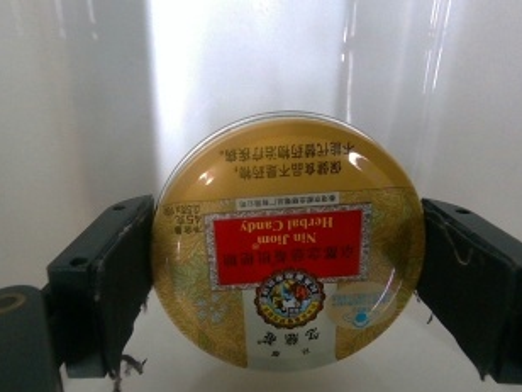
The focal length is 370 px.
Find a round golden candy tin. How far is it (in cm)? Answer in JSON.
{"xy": [288, 228], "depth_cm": 8.3}
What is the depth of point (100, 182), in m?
0.16
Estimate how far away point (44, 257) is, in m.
0.17
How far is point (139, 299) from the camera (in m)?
0.08
